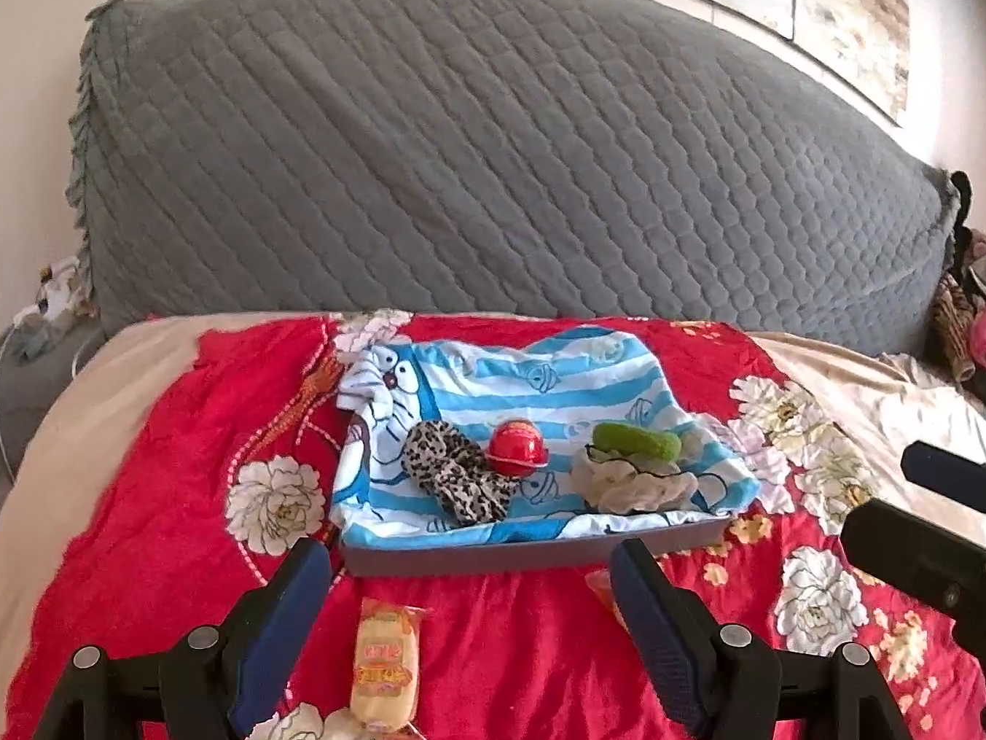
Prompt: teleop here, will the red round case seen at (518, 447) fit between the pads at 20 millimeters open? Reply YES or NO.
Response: NO

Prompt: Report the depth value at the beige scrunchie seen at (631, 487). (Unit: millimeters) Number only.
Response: 313

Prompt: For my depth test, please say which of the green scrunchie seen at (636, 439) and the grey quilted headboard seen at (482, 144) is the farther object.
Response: grey quilted headboard

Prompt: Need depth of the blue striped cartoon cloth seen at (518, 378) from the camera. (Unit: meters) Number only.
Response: 0.461

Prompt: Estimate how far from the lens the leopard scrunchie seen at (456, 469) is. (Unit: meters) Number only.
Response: 0.347

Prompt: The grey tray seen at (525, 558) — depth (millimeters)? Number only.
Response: 305

